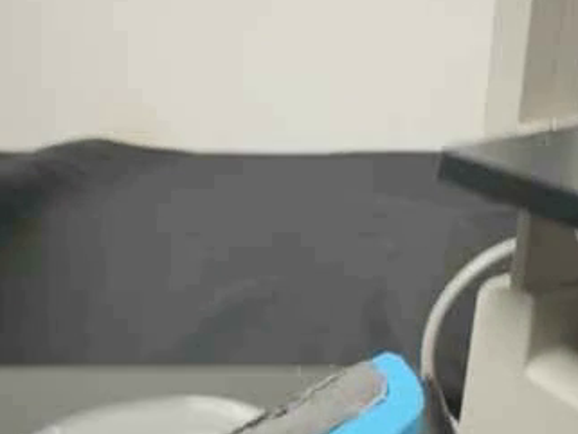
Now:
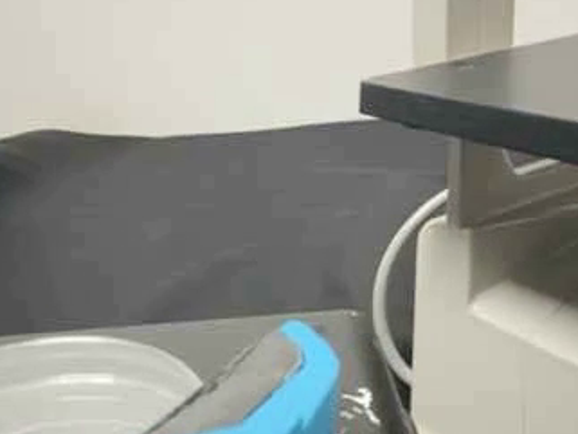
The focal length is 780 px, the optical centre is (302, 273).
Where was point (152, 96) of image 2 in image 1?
[201, 112]
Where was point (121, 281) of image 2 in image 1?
[166, 300]
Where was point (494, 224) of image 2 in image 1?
[557, 291]
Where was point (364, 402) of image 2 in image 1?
out of view
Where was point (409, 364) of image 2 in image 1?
[457, 417]
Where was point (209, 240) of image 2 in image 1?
[253, 264]
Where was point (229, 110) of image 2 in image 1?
[275, 132]
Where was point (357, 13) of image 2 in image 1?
[409, 47]
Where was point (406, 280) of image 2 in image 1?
[450, 325]
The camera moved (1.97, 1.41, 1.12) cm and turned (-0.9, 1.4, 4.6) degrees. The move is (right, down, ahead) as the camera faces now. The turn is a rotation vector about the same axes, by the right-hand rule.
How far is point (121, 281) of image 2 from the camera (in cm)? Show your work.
Match in image 1: (166, 300)
Lens distortion: small
With the camera's turn undone = (166, 300) rotated by (0.9, -1.4, -4.6) degrees = (148, 299)
Parallax in x = 148 - 121 = 27 px
Pixels from centre = 148 - 302 = -154 px
Depth = (focal length * move right - pixels from centre * move ahead) / parallax = (780 * 1.97 - (-154) * 1.12) / 27 = (1536.6 - (-172.48)) / 27 = 1709.08 / 27 = 63.3 cm
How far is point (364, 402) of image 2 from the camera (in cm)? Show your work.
Match in image 1: out of view, so can't triangulate
Depth ≈ 20.9 cm
